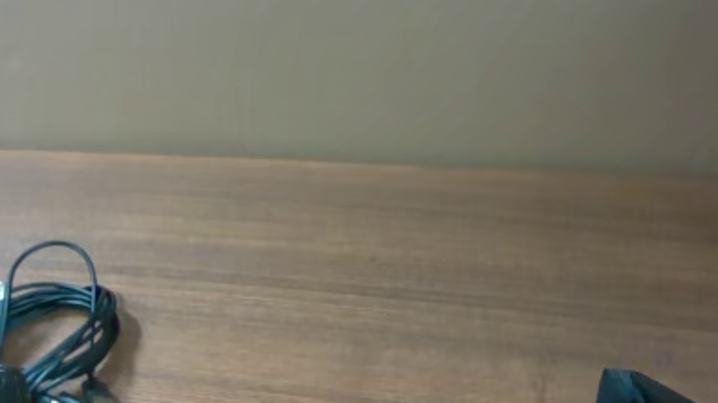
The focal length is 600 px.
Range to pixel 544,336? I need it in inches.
15.6
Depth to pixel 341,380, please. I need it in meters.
0.357
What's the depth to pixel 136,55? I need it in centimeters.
61.3
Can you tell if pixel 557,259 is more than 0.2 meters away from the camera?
yes
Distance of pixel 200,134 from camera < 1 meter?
yes
